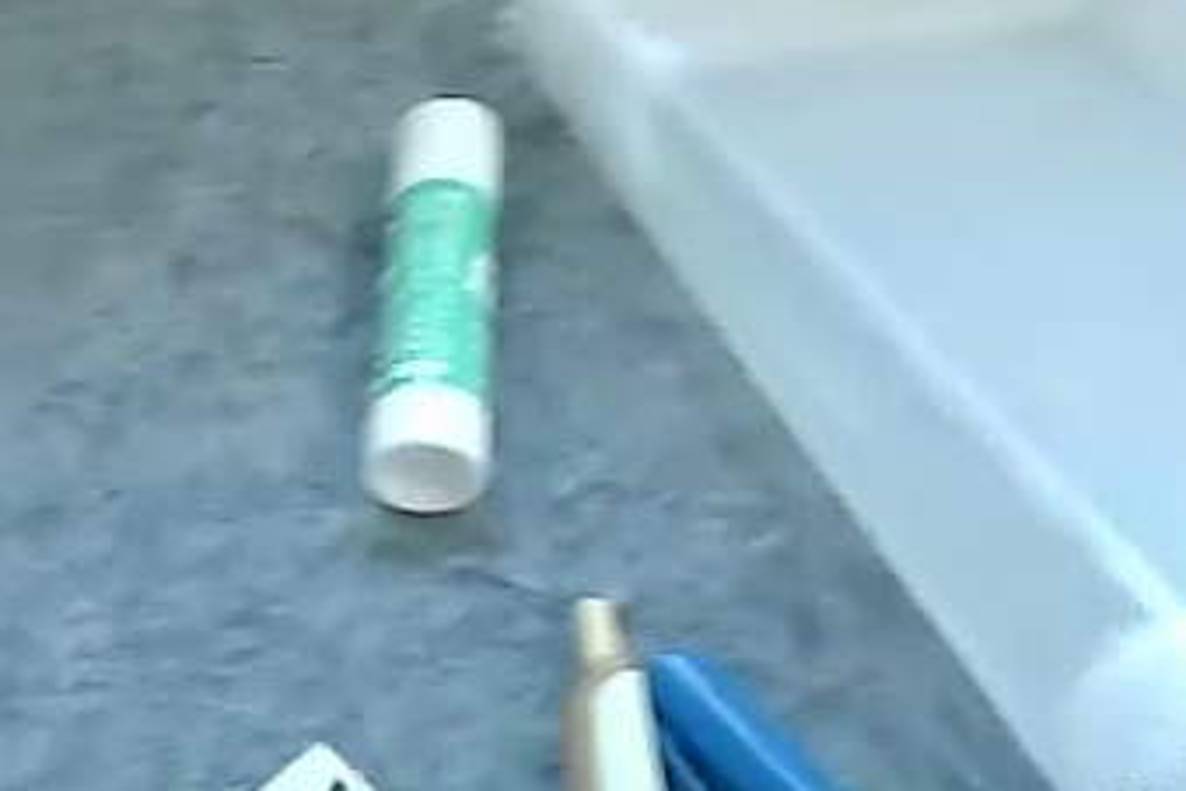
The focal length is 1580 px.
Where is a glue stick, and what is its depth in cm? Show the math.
Position in the image: (428, 446)
Opposite edges: (381, 300), (493, 312)
Size in pixels = √((493 - 381)² + (312 - 300)²) = 113 px
Actual size ≈ 2.1 cm
Depth = focal length × actual size / size in pixels = 1580 × 2.1 / 113 = 29.4 cm
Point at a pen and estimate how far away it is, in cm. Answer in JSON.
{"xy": [613, 775], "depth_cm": 24.1}
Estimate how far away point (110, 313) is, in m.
0.312
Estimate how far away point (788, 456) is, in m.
0.288
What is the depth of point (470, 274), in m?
0.291
